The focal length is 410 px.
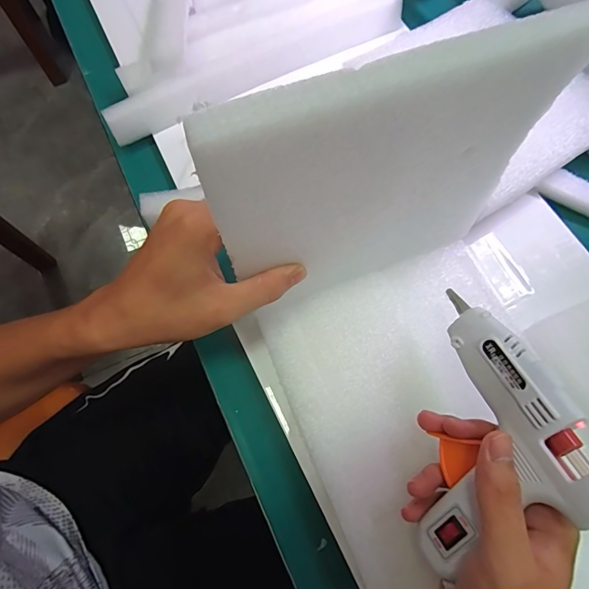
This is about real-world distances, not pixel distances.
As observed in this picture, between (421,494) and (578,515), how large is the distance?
0.241 ft

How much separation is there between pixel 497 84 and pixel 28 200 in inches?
57.64

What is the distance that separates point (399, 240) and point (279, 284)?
98 millimetres

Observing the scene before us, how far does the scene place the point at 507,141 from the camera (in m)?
0.215

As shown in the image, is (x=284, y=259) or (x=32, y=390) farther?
(x=32, y=390)

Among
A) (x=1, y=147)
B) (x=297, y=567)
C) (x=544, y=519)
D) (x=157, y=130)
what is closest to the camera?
(x=544, y=519)

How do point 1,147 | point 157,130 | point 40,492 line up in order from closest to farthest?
point 157,130 < point 40,492 < point 1,147

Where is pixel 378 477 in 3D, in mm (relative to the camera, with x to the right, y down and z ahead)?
(54, 117, 263)

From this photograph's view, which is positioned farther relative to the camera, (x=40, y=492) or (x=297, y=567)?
(x=40, y=492)

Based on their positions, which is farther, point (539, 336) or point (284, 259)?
point (539, 336)

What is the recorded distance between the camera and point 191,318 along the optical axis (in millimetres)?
239

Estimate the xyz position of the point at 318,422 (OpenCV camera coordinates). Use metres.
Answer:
(0.017, 0.086, 0.275)

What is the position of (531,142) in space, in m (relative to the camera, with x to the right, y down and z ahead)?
(0.193, -0.123, 0.329)

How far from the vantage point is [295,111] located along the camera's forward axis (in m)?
0.146

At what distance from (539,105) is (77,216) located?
133.7 cm

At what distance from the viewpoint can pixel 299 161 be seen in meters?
0.175

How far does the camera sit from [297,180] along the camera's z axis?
0.187 meters

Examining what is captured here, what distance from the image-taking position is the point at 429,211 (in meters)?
0.268

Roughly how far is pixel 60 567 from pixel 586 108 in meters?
0.612

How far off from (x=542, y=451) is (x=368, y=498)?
4.26 inches

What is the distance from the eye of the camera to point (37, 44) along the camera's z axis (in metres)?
1.445

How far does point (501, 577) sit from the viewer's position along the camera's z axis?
7.07 inches

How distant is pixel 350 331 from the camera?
299 mm
